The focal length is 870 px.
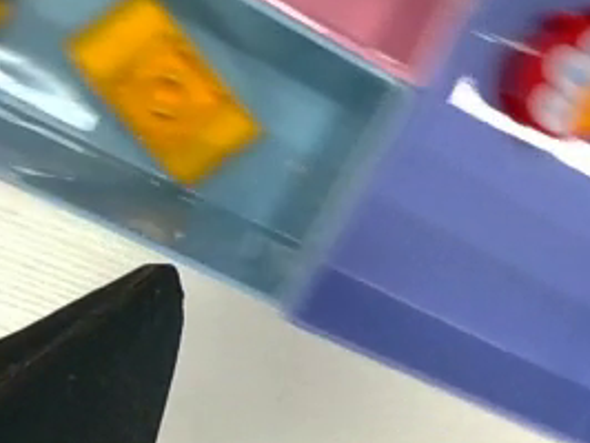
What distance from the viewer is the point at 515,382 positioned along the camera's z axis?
0.311 metres

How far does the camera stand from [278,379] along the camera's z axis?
33.8 centimetres

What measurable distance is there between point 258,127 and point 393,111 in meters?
0.063

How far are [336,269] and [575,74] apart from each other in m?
0.112

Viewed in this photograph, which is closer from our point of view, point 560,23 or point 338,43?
point 338,43

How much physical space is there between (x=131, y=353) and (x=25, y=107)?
187mm

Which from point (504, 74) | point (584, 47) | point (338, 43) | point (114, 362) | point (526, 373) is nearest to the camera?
point (114, 362)

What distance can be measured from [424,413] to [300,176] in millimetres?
112

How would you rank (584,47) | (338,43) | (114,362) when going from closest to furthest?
1. (114,362)
2. (338,43)
3. (584,47)

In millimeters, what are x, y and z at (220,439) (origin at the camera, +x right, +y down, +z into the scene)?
(-27, 83, 342)

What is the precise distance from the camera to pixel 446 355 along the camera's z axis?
299 millimetres

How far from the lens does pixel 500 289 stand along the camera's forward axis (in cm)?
33.3

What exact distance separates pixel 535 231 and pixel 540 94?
0.228 feet

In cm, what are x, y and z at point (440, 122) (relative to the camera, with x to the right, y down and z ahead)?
(5.3, -3.6, 31.3)

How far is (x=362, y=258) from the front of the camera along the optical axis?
324mm

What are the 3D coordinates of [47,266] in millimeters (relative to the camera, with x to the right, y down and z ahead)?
(-84, 15, 317)

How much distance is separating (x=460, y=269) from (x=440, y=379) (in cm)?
7.1

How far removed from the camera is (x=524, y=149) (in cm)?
31.8

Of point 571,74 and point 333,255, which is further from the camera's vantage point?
point 333,255

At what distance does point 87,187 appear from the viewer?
26.5cm

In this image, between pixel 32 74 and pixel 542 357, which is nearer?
pixel 32 74

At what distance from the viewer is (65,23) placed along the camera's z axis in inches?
11.50

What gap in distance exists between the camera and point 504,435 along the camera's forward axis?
0.354m
